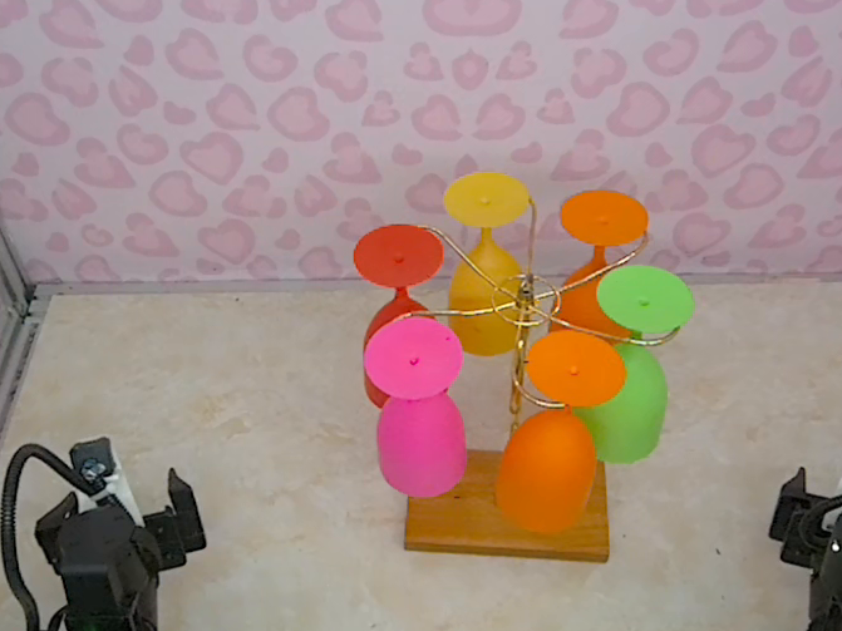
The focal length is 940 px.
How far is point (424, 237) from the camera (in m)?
0.798
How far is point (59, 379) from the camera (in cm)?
114.7
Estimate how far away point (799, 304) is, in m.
1.215
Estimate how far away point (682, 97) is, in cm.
106.7
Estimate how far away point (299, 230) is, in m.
1.199
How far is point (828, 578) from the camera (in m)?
0.754
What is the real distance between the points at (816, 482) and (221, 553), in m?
0.655
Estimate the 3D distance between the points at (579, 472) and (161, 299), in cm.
66.3
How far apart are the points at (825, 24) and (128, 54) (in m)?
0.744
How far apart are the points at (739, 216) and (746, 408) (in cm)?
25.3
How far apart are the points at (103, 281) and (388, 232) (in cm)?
60.7
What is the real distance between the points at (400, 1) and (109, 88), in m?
0.339
